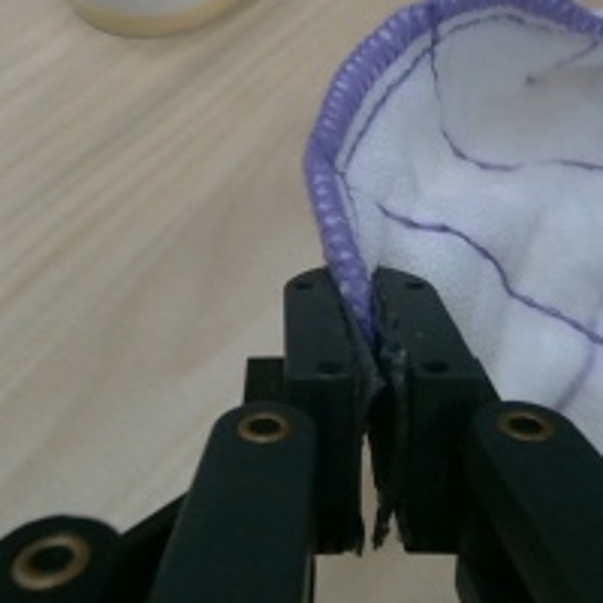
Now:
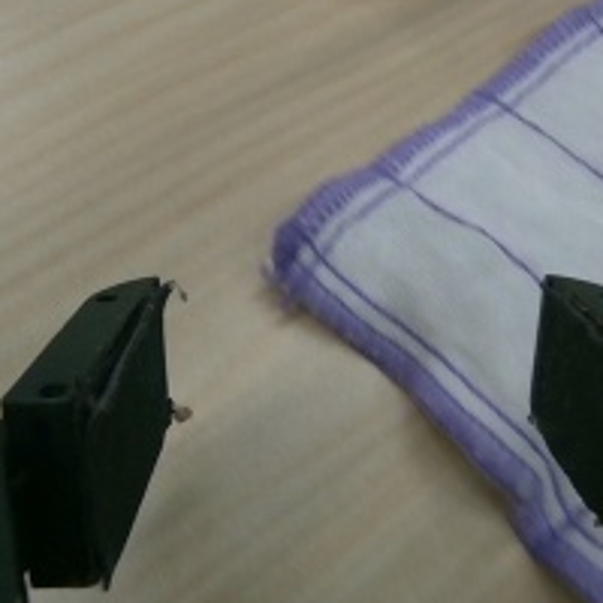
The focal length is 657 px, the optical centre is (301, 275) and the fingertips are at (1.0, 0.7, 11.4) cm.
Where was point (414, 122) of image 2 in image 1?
[214, 161]
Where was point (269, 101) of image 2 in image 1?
[85, 170]
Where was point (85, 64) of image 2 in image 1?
out of view
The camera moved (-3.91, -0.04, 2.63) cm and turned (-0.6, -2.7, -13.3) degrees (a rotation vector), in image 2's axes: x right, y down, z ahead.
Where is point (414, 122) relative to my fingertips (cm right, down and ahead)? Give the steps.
In image 1: (214, 161)
Lens distortion: small
With the camera's turn undone = (214, 161) rotated by (0.6, 2.7, 13.3) degrees = (274, 141)
Parallax in x = 274 - 414 = -140 px
Pixels from centre = 274 - 301 = -27 px
Depth = (focal length * move right - pixels from centre * move ahead) / parallax = (657 * (-3.91) - (-27) * 2.63) / (-140) = (-2568.87 - (-71.01)) / (-140) = -2497.86 / (-140) = 17.8 cm
Right of the camera = (x - centre x) * depth / focal length = (414 - 301) * 17.8 / 657 = 3.1 cm
Down from the camera = (y - centre y) * depth / focal length = (122 - 275) * 17.8 / 657 = -4.1 cm
Offset = (right, down, depth) - fingertips = (3.1, -4.1, 17.8) - (1.0, 0.7, 11.4) = (2.1, -4.8, 6.4) cm
Between the fingers? no
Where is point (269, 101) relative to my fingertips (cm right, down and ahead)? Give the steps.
In image 1: (85, 170)
Lens distortion: small
With the camera's turn undone = (85, 170) rotated by (0.6, 2.7, 13.3) degrees = (148, 122)
Parallax in x = 148 - 269 = -121 px
Pixels from centre = 148 - 301 = -153 px
Depth = (focal length * move right - pixels from centre * move ahead) / parallax = (657 * (-3.91) - (-153) * 2.63) / (-121) = (-2568.87 - (-402.39)) / (-121) = -2166.48 / (-121) = 17.9 cm
Right of the camera = (x - centre x) * depth / focal length = (269 - 301) * 17.9 / 657 = -0.9 cm
Down from the camera = (y - centre y) * depth / focal length = (101 - 275) * 17.9 / 657 = -4.7 cm
Offset = (right, down, depth) - fingertips = (-0.9, -4.7, 17.9) - (1.0, 0.7, 11.4) = (-1.9, -5.4, 6.5) cm
Between the fingers? no
